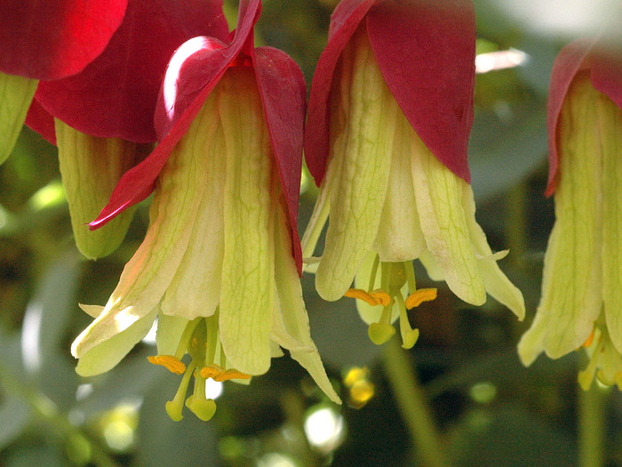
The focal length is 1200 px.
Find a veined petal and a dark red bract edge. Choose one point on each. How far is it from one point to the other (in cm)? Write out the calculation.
Veined petal: pixel (245, 227), depth ~ 21.4 cm
Dark red bract edge: pixel (283, 125), depth ~ 21.2 cm
Offset across the image ~ 1.9 cm
Depth offset = 21.4 - 21.2 = 0.2 cm
Total distance = sqrt(offset across the image**2 + depth offset**2) = sqrt(1.9**2 + 0.2**2) = 1.9 cm
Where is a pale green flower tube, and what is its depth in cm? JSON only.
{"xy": [213, 261], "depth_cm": 21.6}
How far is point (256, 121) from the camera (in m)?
0.218
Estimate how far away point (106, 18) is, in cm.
21.6
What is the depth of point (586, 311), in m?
0.241
